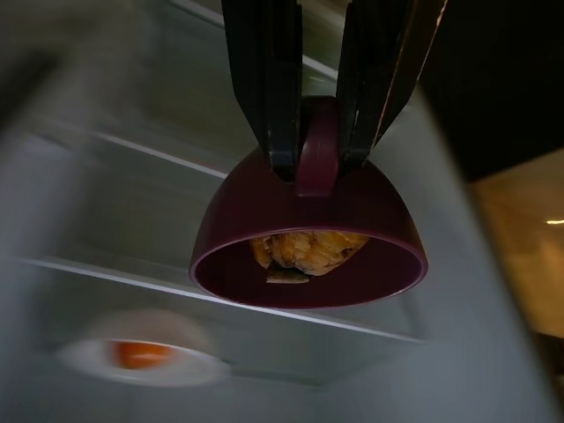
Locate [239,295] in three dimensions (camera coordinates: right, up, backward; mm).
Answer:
(-21, -38, -168)

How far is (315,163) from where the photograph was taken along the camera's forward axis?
0.084 m

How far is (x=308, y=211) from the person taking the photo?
91 mm

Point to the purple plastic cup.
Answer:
[309, 233]

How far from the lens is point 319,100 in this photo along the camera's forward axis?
85mm

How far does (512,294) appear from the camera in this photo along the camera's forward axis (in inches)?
14.29

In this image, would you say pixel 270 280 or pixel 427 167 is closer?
pixel 270 280

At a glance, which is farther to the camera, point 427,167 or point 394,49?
point 427,167

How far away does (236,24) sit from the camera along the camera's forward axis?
2.50 inches

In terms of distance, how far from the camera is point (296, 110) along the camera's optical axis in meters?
0.071

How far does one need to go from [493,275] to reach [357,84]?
0.386m

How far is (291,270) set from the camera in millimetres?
161

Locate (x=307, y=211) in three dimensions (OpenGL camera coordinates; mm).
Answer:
(7, 2, -91)

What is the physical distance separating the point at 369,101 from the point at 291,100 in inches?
0.64

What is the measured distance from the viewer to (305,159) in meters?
0.083

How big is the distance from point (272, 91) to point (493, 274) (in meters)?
0.397

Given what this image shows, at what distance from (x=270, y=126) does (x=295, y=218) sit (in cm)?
2.6

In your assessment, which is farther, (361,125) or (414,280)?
(414,280)
